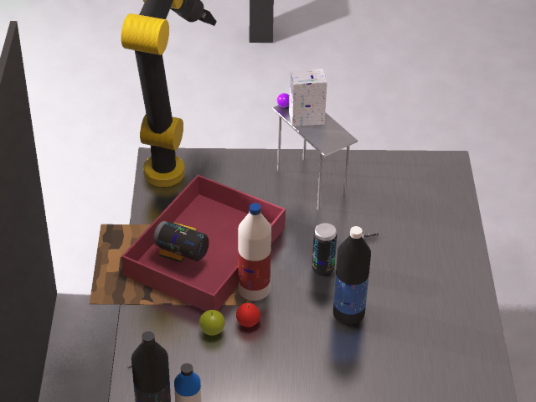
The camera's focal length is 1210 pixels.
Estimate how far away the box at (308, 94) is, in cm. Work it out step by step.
Physical size ≈ 16.5 cm
Opposite edges: (307, 124), (309, 69)
Size in pixels = √((309 − 307)² + (124 − 69)²) = 55 px
Distance from the camera = focal length × physical size / size in pixels = 1210 × 16.5 / 55 = 363.0 cm
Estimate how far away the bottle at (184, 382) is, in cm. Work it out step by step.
Physical size ≈ 6.3 cm
Opposite edges: (174, 382), (200, 382)
Size in pixels = 200 − 174 = 26 px
Distance from the camera = focal length × physical size / size in pixels = 1210 × 6.3 / 26 = 293.2 cm
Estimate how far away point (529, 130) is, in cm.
500.8
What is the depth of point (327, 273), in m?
3.411
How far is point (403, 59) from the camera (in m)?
5.362
